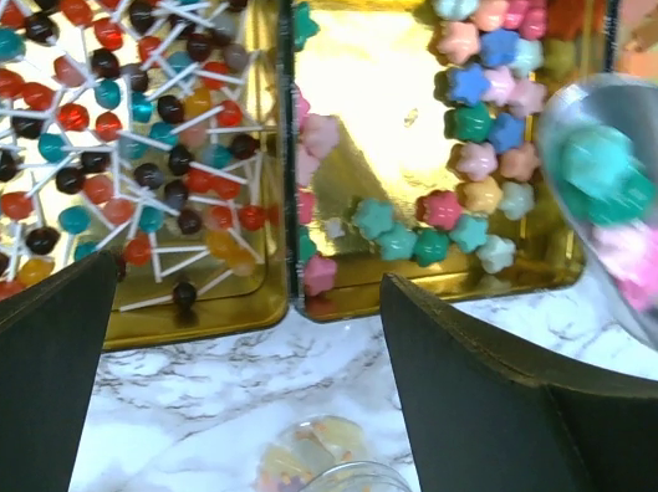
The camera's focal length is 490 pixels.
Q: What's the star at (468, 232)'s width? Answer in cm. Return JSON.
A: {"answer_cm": 2.0}
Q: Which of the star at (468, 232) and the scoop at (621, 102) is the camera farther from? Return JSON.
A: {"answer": "star"}
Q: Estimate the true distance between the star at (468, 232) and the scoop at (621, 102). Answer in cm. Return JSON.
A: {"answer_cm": 13.2}
